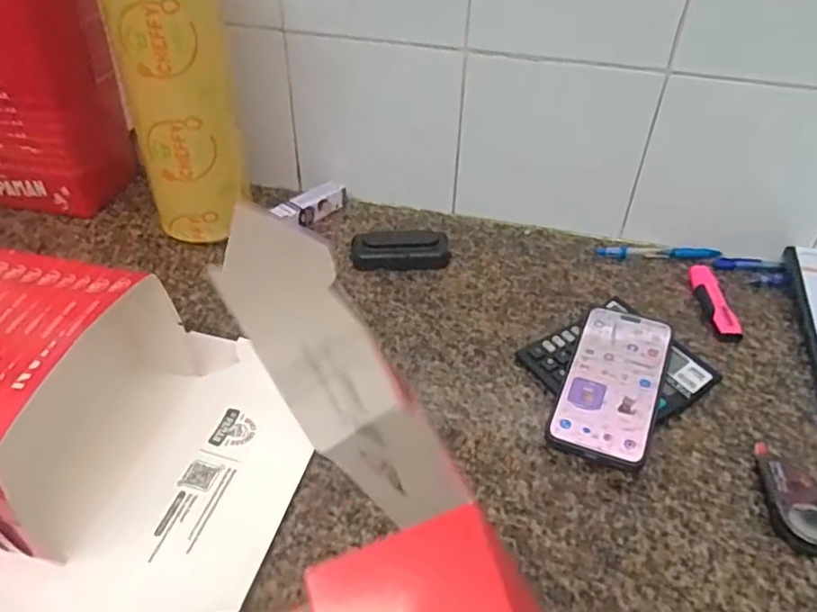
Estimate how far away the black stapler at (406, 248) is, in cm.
69.2
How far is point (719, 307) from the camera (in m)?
0.64
